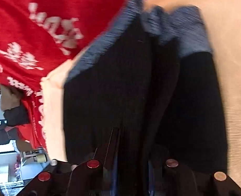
Input: How far back from the lens is the blue-grey waistband near (192, 31)?
Output: 0.123 m
Input: How far back from the lens is the point at (208, 86)?
Output: 0.117 m
Input: How far back from the lens is the point at (207, 87)?
Output: 0.117 m
Input: How far back from the lens is the point at (48, 20)?
Output: 0.238 m
Input: How far back from the lens is the point at (178, 25)?
Output: 0.129 m
Input: How far back from the lens is the point at (38, 59)?
Output: 0.480 m
Input: Estimate depth: the point at (18, 47).
Output: 0.417 m
